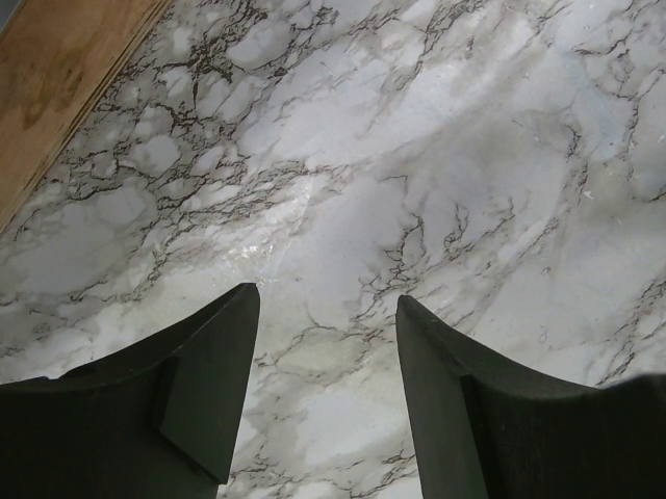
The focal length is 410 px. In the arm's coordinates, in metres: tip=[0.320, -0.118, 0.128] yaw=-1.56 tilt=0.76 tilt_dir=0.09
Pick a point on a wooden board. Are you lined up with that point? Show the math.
Wooden board: at (63, 47)
Where the gripper would land if lowered straight down: (339, 263)
Offset right in the image ≈ -0.162 m
Offset up in the image ≈ 0.132 m
Image right, in the arm's axes = (cos(yaw), sin(yaw)) = (cos(-1.56), sin(-1.56)) = (0.011, -1.000)
Image up, in the arm's axes = (-sin(yaw), cos(yaw)) = (1.000, 0.011)
Move = offset right · image right + offset up · image up = -0.162 · (0.011, -1.000) + 0.132 · (1.000, 0.011) = (0.130, 0.163) m
Target = tip + move = (0.320, -0.118) + (0.130, 0.163) = (0.450, 0.045) m
Distance to move = √(0.130² + 0.163²) = 0.208 m
Lined up (within 0.02 m)? 0.208 ≥ 0.02, so no
